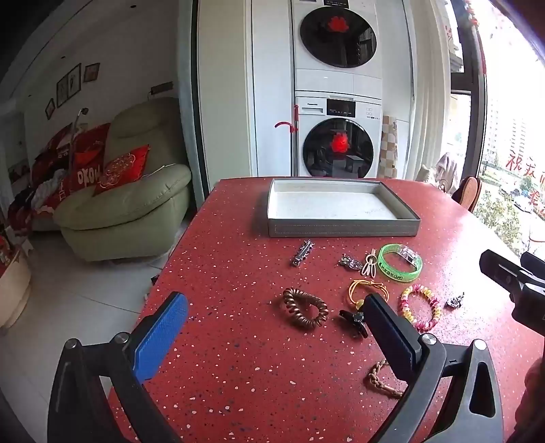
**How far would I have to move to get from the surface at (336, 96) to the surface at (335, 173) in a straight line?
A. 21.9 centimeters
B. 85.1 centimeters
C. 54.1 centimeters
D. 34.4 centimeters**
C

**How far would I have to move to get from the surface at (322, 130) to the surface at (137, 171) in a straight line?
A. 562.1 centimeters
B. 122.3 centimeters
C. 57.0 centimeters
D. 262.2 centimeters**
B

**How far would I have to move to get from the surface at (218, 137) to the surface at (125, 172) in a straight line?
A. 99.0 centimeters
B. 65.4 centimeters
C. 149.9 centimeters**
B

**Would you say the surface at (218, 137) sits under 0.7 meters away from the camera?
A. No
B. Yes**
A

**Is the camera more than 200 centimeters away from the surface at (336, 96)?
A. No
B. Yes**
A

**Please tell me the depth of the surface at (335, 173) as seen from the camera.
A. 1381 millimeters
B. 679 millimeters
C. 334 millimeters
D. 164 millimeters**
A

